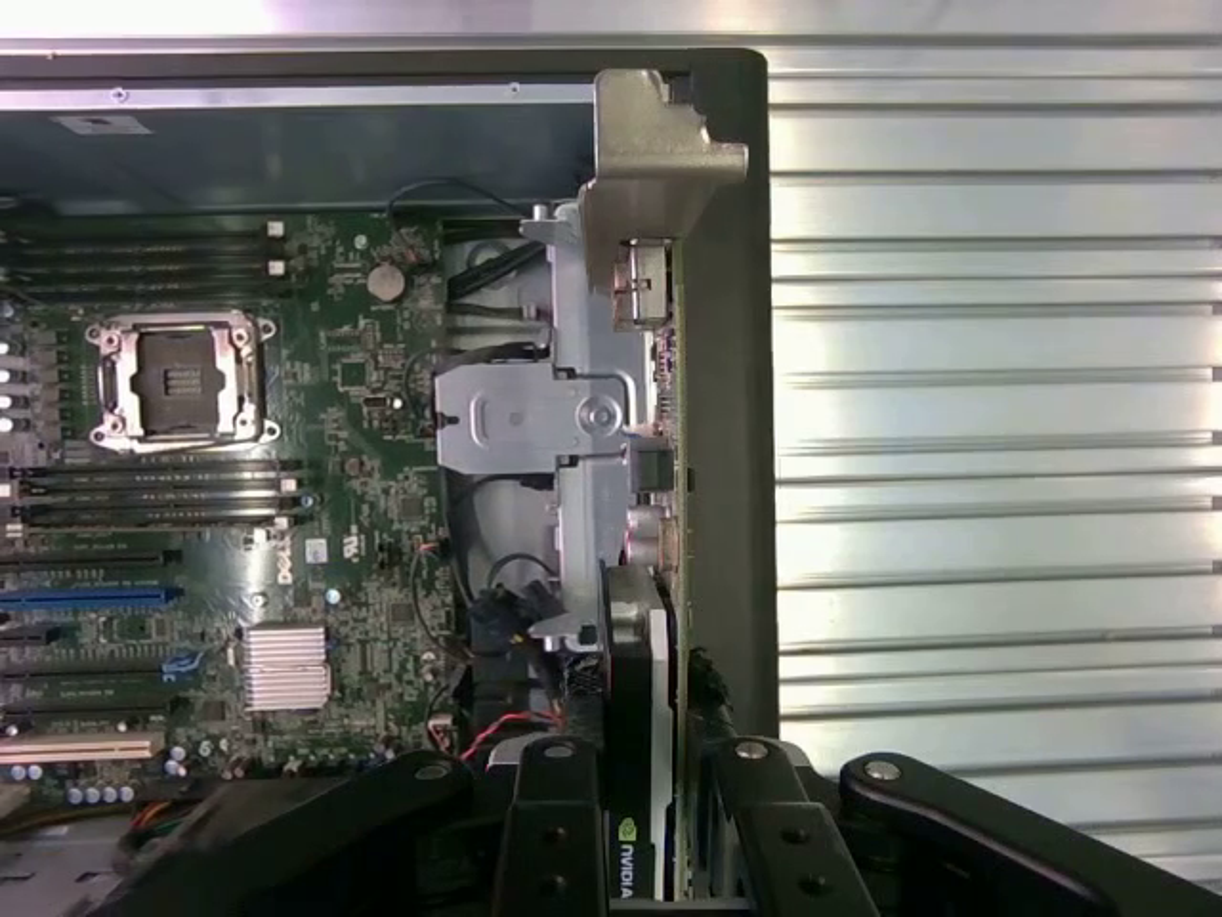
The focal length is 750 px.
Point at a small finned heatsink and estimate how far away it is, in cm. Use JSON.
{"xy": [287, 671], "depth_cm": 41.1}
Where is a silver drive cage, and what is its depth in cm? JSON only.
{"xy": [554, 411], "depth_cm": 33.6}
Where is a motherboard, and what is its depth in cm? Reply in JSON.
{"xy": [365, 346], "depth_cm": 41.3}
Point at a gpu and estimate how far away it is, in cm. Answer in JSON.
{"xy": [636, 660], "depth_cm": 13.3}
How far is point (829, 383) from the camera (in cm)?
43.4
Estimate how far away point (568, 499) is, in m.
0.34
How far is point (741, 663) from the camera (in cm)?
27.5
